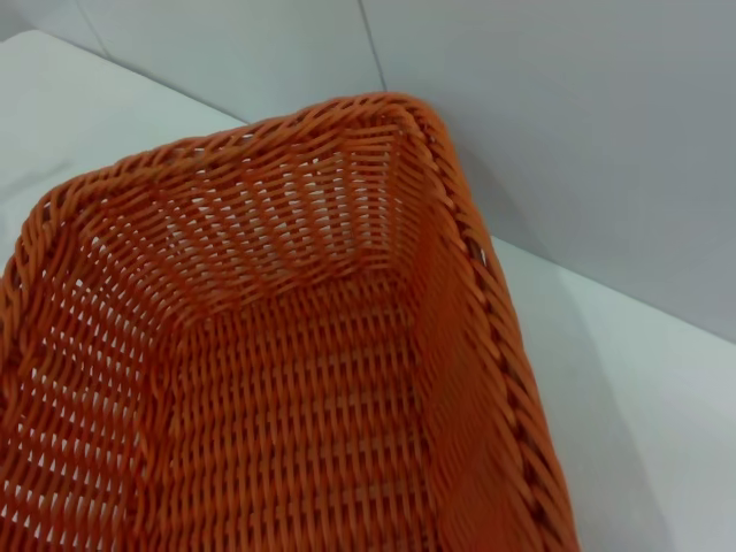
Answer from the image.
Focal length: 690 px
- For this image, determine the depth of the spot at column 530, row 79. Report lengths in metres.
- 0.285 metres
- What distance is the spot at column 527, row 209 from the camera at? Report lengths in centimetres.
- 35.0 centimetres
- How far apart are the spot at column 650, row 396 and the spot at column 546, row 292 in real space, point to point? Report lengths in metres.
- 0.075 metres
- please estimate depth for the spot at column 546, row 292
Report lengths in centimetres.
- 36.1 centimetres
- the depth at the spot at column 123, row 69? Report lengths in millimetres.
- 640 millimetres
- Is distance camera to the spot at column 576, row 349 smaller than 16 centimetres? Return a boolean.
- false
